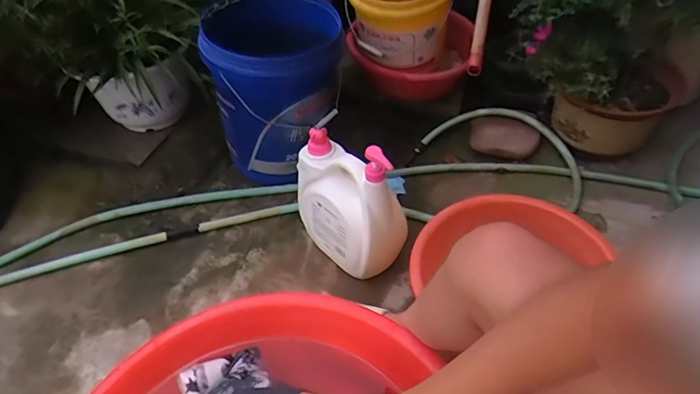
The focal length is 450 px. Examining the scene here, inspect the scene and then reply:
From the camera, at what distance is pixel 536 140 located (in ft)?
3.61

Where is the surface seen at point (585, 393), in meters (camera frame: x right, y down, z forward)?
(0.208, 0.174, 0.399)

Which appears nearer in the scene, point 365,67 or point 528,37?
point 528,37

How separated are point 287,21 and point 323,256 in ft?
1.67

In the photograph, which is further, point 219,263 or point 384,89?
point 384,89

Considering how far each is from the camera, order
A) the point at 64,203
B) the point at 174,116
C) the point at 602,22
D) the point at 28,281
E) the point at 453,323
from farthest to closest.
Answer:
the point at 174,116
the point at 64,203
the point at 28,281
the point at 602,22
the point at 453,323

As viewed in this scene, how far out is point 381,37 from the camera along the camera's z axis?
110.3 centimetres

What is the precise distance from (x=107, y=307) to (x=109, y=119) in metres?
0.52

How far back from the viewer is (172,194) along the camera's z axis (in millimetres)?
1119

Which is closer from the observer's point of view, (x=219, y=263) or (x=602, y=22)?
(x=602, y=22)

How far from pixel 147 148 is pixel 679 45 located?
1.28m

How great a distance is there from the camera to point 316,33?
0.98 m

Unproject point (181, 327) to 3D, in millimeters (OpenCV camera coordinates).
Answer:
(-258, 199, 688)

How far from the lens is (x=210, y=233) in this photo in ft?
3.41

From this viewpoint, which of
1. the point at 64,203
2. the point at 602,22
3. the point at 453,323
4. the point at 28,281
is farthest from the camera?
the point at 64,203

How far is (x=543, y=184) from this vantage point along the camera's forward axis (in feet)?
3.50

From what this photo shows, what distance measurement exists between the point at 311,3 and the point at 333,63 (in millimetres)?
145

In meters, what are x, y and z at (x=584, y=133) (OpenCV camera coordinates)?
(0.546, -0.148, 1.051)

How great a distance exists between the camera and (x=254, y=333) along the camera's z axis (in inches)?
28.39

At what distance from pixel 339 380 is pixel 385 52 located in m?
0.77

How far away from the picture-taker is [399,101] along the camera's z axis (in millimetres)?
1243

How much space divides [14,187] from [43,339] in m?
0.46

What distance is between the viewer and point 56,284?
959 millimetres
